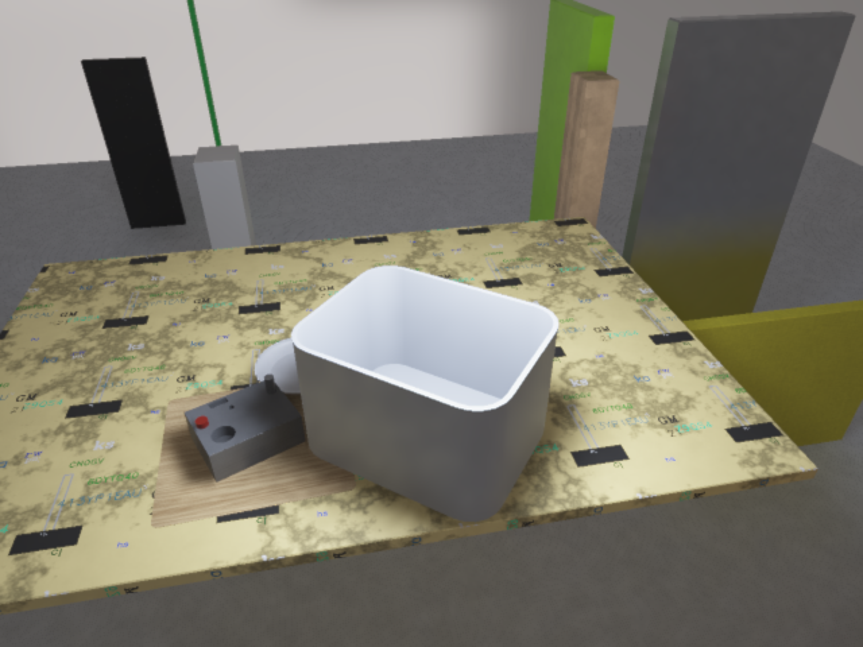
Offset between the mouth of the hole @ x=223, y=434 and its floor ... 0.024m
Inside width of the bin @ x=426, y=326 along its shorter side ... 0.301m
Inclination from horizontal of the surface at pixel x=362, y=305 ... 90°
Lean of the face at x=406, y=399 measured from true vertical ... 0°
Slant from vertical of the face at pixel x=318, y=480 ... 90°
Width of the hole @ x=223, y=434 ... 0.044m
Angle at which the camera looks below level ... 35°
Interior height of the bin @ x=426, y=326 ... 0.245m
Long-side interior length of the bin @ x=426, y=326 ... 0.387m
